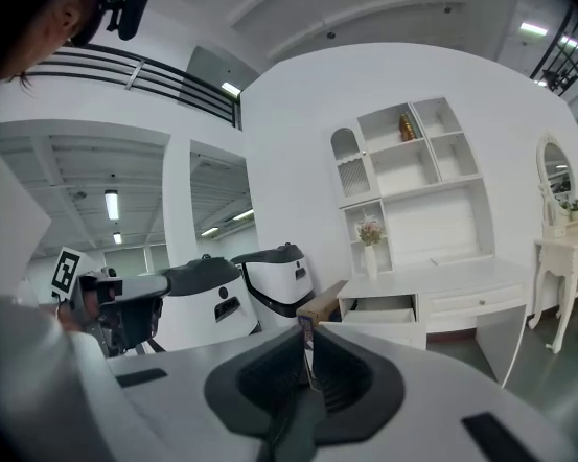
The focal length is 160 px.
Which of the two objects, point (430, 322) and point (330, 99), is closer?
point (430, 322)

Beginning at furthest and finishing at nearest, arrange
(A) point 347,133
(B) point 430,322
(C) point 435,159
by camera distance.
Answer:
(A) point 347,133 → (C) point 435,159 → (B) point 430,322

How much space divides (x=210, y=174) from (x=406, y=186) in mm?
2846

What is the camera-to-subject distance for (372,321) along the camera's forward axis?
650mm

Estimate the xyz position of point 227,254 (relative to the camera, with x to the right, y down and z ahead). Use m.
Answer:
(-2.524, 0.928, 6.258)

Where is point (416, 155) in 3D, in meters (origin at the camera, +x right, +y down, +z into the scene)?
(0.956, -0.612, 0.937)

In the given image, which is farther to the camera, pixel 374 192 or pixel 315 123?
pixel 315 123

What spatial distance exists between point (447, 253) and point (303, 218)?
1283 mm

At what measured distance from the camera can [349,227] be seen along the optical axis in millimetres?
1096

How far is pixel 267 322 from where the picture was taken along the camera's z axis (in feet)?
3.244

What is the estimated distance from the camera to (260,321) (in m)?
1.007

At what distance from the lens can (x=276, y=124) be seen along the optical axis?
1740 mm

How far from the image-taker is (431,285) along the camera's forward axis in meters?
0.539

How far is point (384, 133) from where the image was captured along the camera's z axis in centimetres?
107.6

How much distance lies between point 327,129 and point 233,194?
3.043 m

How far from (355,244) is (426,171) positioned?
77.9 cm

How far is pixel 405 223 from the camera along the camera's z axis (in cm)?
102.9

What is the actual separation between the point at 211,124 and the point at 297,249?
1.868m

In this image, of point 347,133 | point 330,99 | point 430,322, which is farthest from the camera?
point 330,99

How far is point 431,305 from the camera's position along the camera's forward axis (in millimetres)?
490

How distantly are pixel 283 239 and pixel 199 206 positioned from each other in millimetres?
3068

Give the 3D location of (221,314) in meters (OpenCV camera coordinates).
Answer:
(-0.302, 0.352, 0.611)
